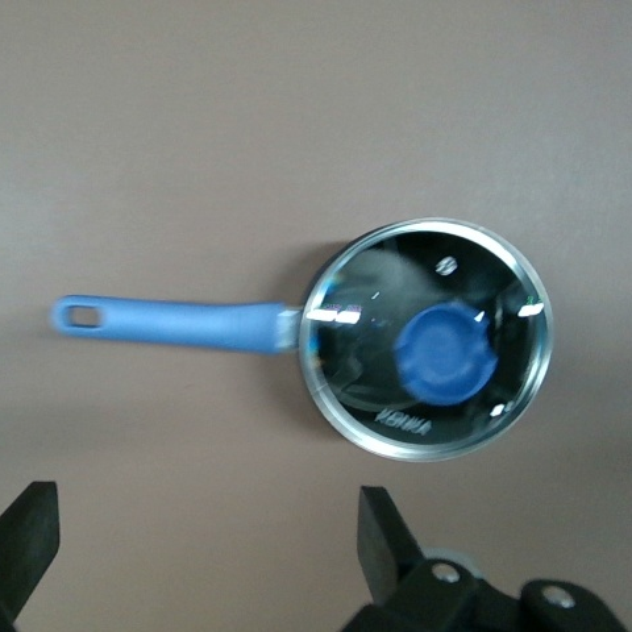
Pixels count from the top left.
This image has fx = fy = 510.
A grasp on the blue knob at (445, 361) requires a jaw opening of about 5.9 cm.
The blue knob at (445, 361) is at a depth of 32.3 cm.
